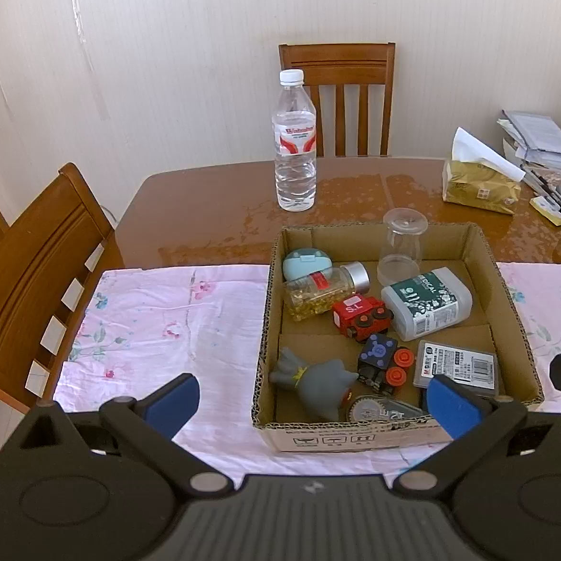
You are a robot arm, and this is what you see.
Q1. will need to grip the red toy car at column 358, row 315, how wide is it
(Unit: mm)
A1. Around 56mm, I'd say.

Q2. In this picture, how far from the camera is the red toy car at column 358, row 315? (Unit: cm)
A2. That's 36.5cm.

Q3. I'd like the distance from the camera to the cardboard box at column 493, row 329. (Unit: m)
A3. Estimated at 0.368m.

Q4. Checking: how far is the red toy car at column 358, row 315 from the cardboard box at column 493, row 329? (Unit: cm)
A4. About 16.0cm apart.

